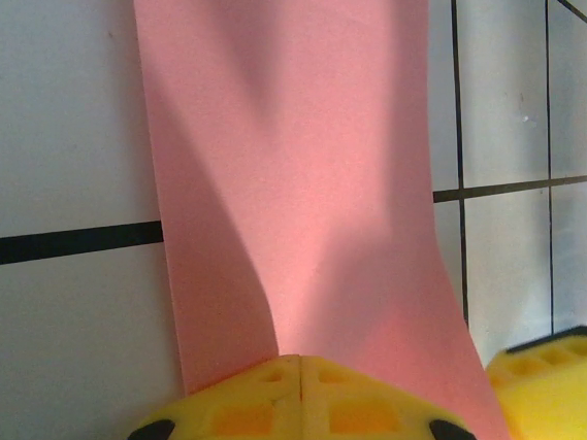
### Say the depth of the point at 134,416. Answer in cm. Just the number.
7.2

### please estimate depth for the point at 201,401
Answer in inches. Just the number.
2.8

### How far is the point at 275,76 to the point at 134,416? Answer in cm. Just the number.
7.5

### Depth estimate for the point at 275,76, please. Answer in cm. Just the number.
9.3

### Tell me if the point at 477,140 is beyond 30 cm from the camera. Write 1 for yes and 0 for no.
0

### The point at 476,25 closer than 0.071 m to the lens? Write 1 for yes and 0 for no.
0

